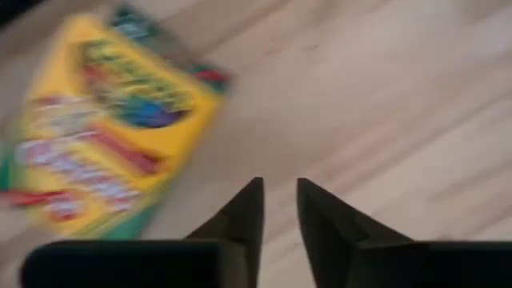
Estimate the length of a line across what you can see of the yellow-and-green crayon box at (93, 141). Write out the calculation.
Actual span ≈ 13.1 cm
Endpoints: (42, 222), (165, 29)
Apparent span = √((165 - 42)² + (222 - 29)²) = 229 px
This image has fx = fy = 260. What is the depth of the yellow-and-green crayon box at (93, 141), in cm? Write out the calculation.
Distance from the camera = focal length × actual span / apparent span = 260 × 13.1 / 229 = 14.9 cm
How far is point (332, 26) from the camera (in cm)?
14.7
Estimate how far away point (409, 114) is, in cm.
15.5
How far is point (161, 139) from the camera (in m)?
0.146
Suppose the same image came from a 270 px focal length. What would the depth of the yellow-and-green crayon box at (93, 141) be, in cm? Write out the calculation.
Distance from the camera = focal length × actual span / apparent span = 270 × 13.1 / 229 = 15.4 cm
